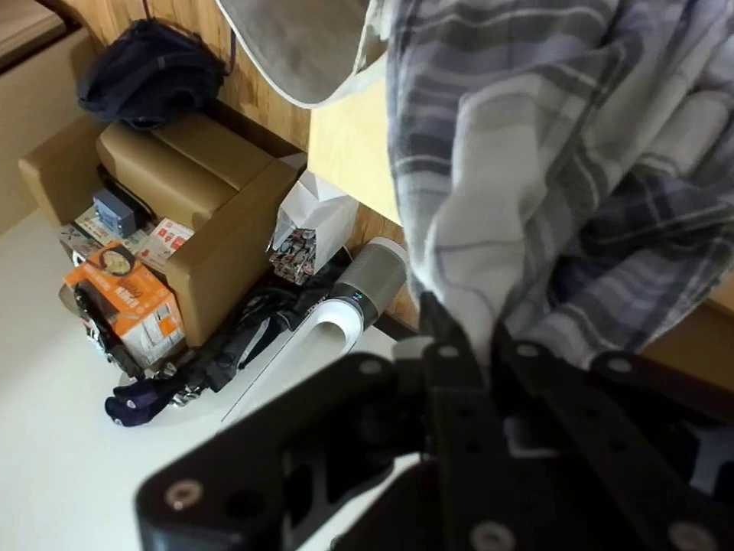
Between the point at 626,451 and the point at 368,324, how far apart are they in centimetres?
208.7

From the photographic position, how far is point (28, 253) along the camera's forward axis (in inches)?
98.87

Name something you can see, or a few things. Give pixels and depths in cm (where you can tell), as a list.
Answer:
- shirt (553, 199)
- armchair (232, 222): 194.2 cm
- dark backpack (152, 72): 189.6 cm
- tower fan (371, 276): 216.7 cm

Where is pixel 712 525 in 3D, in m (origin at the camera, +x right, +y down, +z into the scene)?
(0.043, 0.031, 0.071)

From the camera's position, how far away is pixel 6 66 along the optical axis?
2182 millimetres

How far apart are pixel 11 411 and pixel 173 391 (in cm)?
62.9

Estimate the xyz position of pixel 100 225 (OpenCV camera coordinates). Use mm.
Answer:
(-1020, -192, 2130)

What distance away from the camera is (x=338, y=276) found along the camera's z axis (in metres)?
2.375

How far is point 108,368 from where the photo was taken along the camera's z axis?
2318 mm

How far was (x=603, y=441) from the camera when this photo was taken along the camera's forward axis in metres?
0.091

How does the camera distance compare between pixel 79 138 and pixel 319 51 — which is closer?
pixel 319 51

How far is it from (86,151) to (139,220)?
303mm

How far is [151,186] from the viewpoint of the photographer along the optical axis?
6.598 ft

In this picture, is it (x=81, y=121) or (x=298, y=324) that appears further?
(x=298, y=324)

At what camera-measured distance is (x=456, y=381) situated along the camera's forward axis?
117 millimetres

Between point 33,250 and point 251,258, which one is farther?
point 33,250

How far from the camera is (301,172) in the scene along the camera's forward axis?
2.156 m

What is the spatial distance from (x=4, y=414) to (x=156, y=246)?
94.0 centimetres
